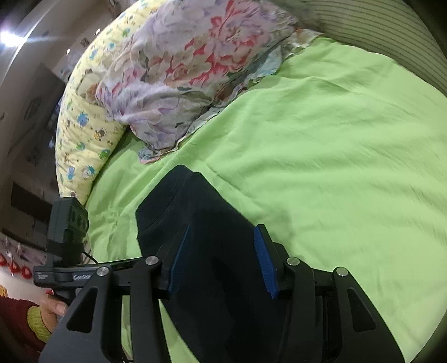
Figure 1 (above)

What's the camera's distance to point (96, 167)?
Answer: about 11.2 in
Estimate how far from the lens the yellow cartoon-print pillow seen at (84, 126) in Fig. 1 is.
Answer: about 10.0 in
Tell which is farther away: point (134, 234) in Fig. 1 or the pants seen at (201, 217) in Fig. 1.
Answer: point (134, 234) in Fig. 1
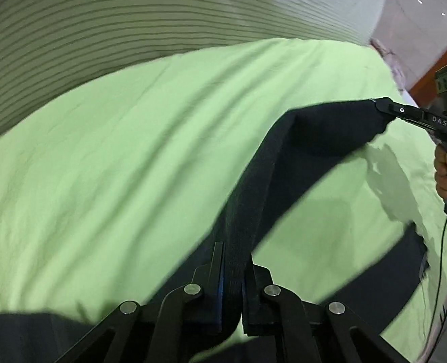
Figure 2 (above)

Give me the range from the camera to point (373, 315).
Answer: about 6.6 in
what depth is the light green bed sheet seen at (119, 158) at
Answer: about 7.6 in
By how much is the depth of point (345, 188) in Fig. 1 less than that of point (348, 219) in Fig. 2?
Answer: 4.4 in
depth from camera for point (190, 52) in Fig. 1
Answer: about 7.0 in
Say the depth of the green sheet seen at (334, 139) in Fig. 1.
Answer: about 5.1 in
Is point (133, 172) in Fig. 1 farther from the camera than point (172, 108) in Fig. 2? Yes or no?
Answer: yes
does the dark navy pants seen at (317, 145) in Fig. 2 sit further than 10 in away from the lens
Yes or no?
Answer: no
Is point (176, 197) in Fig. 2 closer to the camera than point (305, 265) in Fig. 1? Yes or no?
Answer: no
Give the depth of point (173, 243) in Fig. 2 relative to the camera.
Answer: about 7.4 in
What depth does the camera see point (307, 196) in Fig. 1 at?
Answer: about 5.1 in
